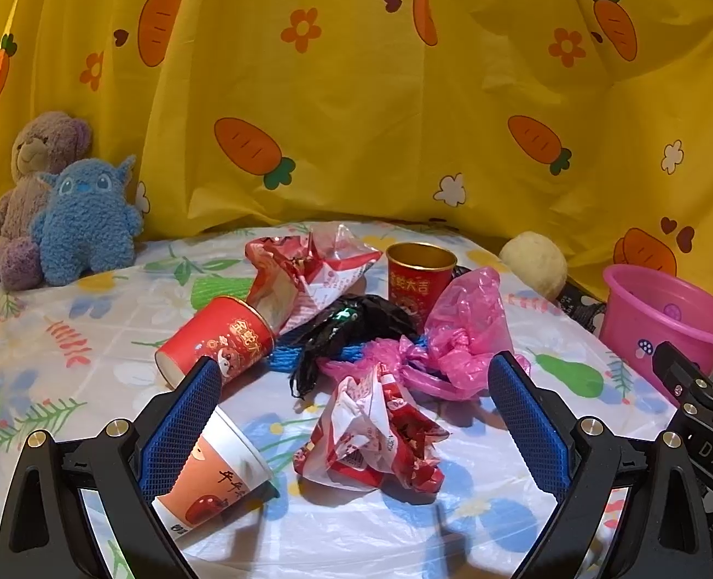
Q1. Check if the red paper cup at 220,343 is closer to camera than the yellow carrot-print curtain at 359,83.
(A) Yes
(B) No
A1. A

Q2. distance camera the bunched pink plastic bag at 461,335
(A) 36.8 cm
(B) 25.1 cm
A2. B

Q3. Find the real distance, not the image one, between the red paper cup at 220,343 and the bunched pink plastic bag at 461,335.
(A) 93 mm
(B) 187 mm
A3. B

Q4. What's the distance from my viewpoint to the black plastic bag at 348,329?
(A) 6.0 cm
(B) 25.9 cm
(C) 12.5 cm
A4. B

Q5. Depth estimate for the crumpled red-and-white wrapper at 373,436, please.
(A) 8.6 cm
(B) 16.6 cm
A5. B

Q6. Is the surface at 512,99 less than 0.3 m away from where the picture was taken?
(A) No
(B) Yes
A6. A

